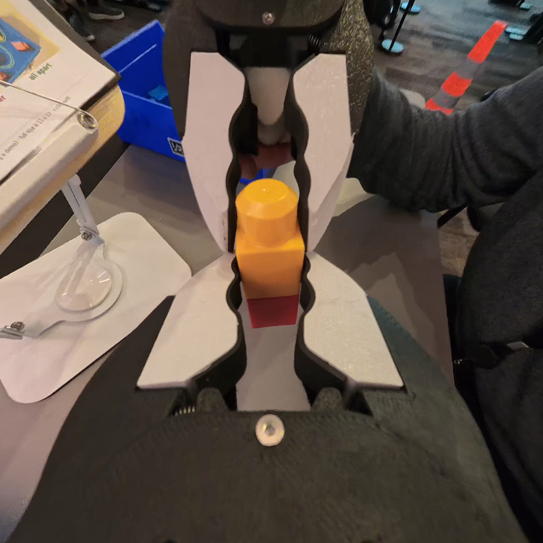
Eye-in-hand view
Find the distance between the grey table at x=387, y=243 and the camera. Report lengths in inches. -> 14.6in or so.
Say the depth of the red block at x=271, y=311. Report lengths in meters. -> Roughly 0.140m.
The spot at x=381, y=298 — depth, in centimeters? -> Approximately 33.0cm.
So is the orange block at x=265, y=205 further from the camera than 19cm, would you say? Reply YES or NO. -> NO
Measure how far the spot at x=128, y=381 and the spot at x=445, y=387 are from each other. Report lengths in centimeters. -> ~8.5cm
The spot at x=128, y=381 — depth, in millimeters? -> Approximately 62mm.
